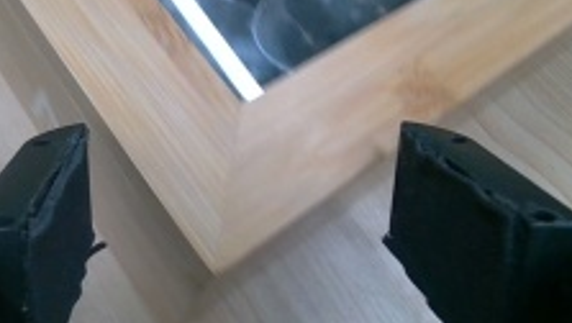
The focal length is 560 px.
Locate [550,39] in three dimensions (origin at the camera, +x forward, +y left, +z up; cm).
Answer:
(15.2, -6.6, 3.1)

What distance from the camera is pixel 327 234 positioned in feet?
0.64

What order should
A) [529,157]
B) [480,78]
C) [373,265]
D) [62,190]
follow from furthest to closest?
[529,157] > [373,265] > [480,78] > [62,190]

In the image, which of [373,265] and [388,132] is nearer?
[388,132]

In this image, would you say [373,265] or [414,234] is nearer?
[414,234]

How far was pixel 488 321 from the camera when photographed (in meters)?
0.08

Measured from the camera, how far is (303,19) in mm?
149

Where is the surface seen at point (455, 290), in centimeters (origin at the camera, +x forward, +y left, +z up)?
(8.6, -2.4, -1.8)

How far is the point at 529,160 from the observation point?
9.02 inches

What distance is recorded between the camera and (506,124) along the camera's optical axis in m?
0.23

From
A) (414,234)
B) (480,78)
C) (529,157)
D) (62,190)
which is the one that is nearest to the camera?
(62,190)

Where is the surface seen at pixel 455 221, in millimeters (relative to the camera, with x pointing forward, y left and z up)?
(85, -24, -8)

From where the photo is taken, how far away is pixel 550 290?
7.6 cm

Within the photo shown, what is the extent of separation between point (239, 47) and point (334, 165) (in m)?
0.05

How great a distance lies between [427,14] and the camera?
5.67 inches

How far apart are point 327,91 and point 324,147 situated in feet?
0.05

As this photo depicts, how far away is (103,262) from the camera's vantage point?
0.551 ft

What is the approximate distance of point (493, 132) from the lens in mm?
230

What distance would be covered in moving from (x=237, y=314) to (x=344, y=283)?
1.47 inches

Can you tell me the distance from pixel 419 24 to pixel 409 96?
2.4cm

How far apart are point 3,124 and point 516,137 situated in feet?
0.63
